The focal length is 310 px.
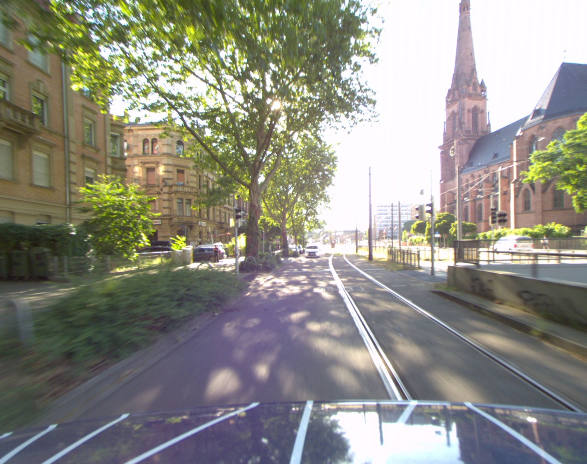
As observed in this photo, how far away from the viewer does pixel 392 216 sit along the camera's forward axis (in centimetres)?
2225

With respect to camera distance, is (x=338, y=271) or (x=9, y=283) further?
(x=338, y=271)

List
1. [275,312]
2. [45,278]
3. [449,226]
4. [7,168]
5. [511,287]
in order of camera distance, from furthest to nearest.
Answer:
[449,226], [7,168], [45,278], [511,287], [275,312]

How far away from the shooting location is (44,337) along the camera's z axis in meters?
4.03

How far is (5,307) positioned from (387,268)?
19.3m

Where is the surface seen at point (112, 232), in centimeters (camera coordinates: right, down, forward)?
(-908, 4, 1625)

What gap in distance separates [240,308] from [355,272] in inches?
494

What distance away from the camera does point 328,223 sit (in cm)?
5861

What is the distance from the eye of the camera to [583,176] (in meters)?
38.2

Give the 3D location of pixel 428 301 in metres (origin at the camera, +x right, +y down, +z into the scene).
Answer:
(4.46, 2.27, 9.67)

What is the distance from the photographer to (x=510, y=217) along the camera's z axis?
185ft

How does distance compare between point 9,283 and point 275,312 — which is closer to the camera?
point 275,312

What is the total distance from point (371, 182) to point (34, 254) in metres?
21.0

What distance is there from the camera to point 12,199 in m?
17.0

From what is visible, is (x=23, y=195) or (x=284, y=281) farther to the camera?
(x=23, y=195)

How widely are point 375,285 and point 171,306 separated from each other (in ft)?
33.1

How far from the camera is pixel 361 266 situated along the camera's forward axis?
24808 millimetres

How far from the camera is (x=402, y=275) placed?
15.4 metres

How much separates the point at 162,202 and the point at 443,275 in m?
33.3

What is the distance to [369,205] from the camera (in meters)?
24.6

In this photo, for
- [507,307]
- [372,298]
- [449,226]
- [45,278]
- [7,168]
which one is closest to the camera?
[507,307]

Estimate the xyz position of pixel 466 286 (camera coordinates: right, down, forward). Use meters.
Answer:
(4.63, 1.45, 7.83)

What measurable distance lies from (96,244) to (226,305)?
39.2ft
